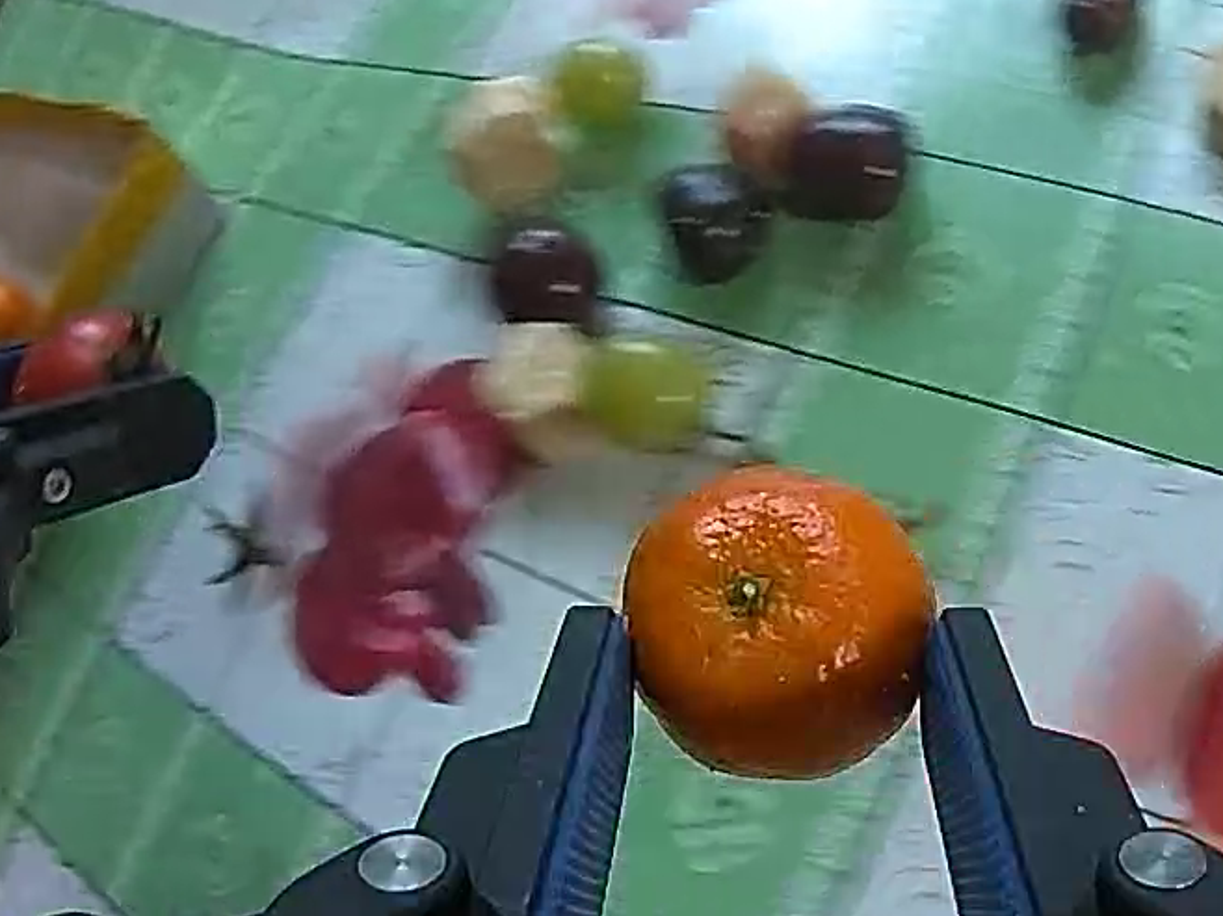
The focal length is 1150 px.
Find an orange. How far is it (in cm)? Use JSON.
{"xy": [770, 597], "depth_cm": 11.6}
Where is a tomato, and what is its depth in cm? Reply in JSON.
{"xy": [99, 346], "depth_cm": 18.3}
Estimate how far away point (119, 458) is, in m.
0.161
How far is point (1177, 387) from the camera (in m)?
0.226
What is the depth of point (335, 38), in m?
0.373
